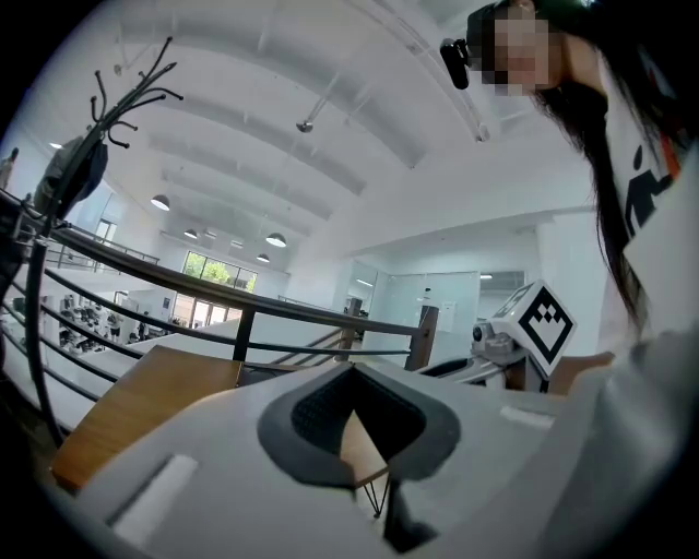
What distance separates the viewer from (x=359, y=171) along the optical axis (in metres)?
2.944

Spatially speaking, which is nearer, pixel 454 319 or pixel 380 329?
pixel 380 329

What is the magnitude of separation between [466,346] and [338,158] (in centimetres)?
432.8

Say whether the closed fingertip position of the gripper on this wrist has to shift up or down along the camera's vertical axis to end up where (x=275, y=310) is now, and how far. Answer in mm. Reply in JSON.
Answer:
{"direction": "down", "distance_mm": 87}

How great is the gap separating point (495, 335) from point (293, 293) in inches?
207.15

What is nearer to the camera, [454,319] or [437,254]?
[454,319]

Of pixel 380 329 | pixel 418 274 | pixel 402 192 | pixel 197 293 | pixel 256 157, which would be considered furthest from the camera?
pixel 418 274

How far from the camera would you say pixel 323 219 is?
436.9 centimetres

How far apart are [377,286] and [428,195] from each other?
2.964 metres

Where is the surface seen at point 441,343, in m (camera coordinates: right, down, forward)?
(1.886, 1.300, 3.050)

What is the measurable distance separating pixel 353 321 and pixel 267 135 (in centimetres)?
351.3

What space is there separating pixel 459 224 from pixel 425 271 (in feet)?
8.002

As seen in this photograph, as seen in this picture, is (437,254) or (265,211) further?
(265,211)

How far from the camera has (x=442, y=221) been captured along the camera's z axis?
171.3 cm

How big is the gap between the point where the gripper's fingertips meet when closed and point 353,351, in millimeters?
1035

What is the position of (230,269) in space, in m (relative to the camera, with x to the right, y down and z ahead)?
(-4.040, -0.395, 4.863)

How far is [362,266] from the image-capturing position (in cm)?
454.1

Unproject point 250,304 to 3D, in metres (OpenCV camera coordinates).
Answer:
(-0.446, 0.104, 0.668)

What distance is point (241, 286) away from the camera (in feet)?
16.713

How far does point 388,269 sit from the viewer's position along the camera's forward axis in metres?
4.756

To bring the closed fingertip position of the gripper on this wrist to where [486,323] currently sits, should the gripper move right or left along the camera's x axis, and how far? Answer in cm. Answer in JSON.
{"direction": "right", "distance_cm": 16.5}

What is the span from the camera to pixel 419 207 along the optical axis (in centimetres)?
202.8

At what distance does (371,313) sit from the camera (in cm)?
444.6

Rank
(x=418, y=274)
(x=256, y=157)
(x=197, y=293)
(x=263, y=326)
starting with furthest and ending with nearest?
(x=418, y=274) > (x=256, y=157) > (x=263, y=326) > (x=197, y=293)

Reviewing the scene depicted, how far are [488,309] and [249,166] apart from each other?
22.537 feet

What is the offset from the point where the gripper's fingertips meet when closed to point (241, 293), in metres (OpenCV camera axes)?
(-0.491, 0.002, 0.546)

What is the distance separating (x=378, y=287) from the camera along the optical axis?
4605mm
